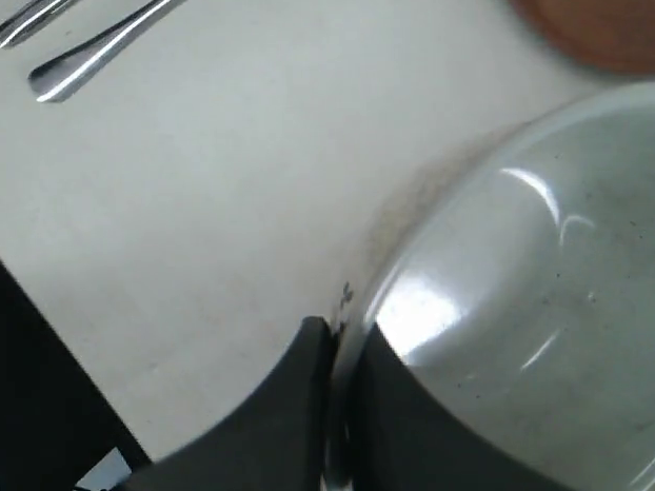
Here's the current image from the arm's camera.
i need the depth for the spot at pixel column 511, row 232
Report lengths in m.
about 0.158 meters
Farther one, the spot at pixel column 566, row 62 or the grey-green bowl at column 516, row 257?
the spot at pixel column 566, row 62
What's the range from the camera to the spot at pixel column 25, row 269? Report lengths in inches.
about 10.9 inches
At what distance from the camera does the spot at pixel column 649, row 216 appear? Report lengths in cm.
about 14.7 centimeters
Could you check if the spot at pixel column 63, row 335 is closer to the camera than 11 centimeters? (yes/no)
no
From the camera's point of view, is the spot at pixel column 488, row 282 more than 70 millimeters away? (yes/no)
yes
